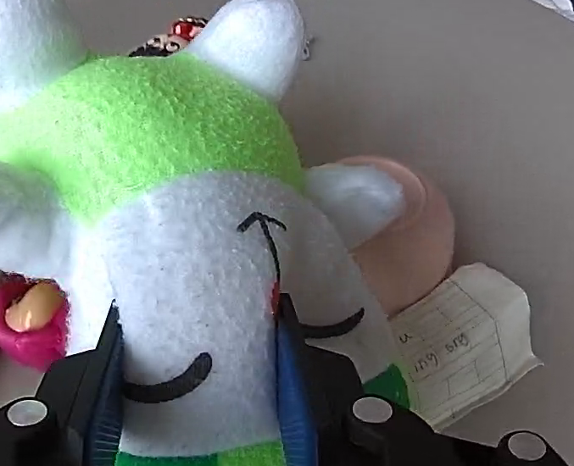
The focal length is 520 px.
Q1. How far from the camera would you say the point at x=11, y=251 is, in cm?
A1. The estimated depth of the point at x=11, y=251 from the camera is 11.3 centimetres.

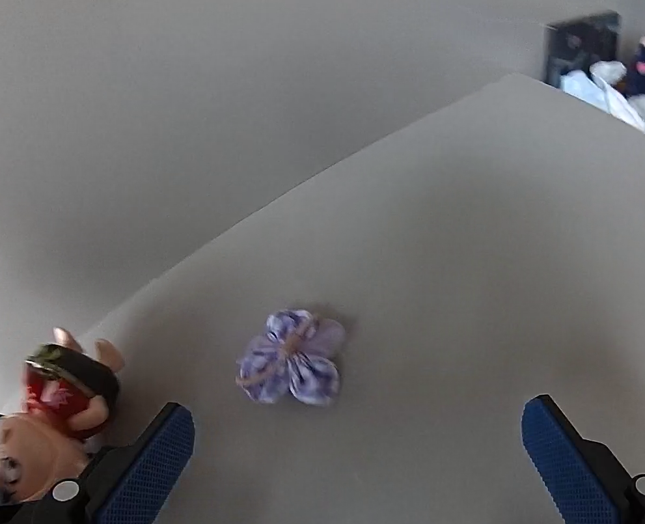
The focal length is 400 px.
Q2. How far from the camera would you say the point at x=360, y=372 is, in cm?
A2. The estimated depth of the point at x=360, y=372 from the camera is 14.3 centimetres.

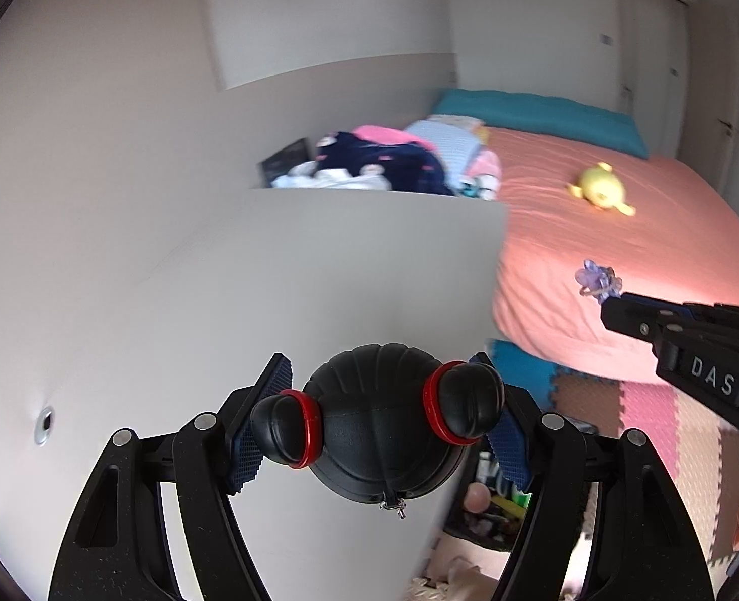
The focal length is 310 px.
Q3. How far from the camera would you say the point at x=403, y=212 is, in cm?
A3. The estimated depth of the point at x=403, y=212 from the camera is 41.0 centimetres.

